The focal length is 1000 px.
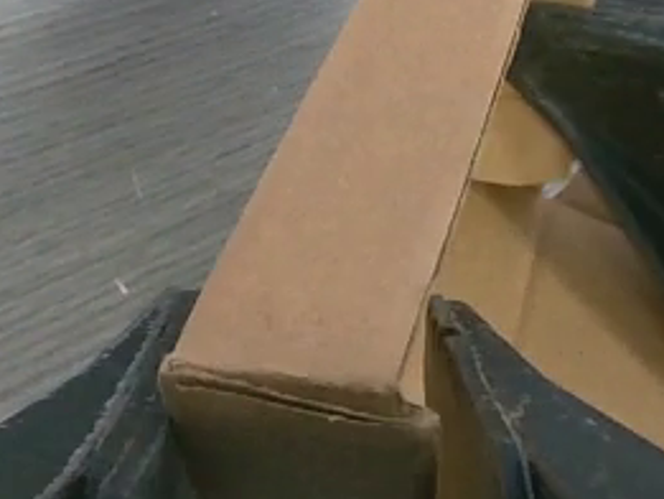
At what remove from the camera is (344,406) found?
0.102m

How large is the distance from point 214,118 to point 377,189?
0.401ft

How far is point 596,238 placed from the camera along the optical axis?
22.0 centimetres

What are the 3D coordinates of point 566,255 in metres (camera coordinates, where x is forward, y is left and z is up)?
(0.218, -0.051, -0.001)

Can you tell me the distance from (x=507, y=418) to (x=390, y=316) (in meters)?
0.017

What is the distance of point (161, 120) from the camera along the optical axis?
0.226m

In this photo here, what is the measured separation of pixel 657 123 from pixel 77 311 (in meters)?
0.126

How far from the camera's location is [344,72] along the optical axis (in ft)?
0.445

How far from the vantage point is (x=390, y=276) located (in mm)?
109

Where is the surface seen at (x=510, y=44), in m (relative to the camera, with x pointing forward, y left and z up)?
(0.137, -0.025, 0.028)

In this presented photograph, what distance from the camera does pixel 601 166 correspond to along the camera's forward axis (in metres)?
0.205

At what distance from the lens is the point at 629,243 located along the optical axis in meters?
0.208

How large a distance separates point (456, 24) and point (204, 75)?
10.3 cm

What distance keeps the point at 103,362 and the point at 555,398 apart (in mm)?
50

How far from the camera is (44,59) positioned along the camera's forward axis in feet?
0.690

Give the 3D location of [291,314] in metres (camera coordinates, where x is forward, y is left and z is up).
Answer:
(0.107, 0.004, -0.007)

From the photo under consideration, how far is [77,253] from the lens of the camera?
0.216 meters

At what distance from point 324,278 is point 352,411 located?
0.051ft

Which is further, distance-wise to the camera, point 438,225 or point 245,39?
point 245,39
